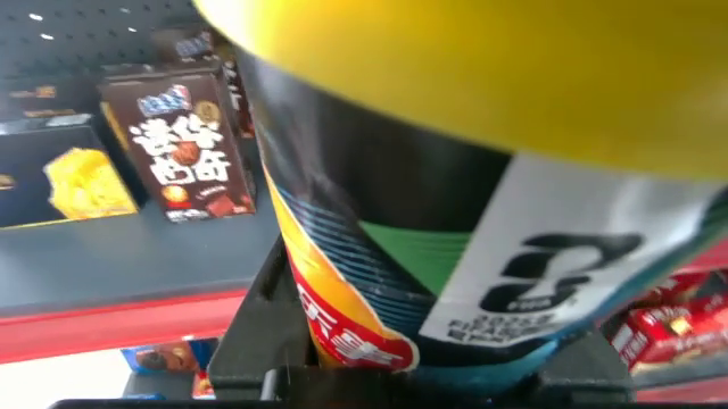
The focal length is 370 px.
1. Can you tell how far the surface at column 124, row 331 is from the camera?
12.3 inches
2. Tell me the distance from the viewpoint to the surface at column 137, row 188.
15.4 inches
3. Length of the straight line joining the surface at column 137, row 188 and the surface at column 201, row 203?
3.3 inches
